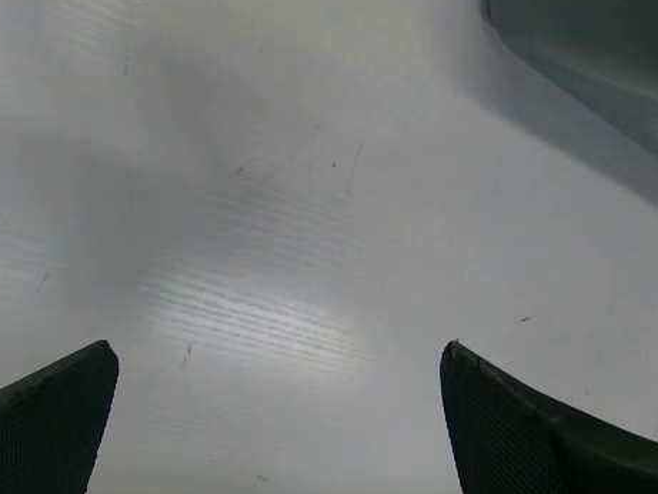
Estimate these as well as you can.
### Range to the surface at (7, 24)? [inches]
8.1 inches

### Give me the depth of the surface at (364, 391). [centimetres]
37.1 centimetres

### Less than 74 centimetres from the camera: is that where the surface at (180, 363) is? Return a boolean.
true

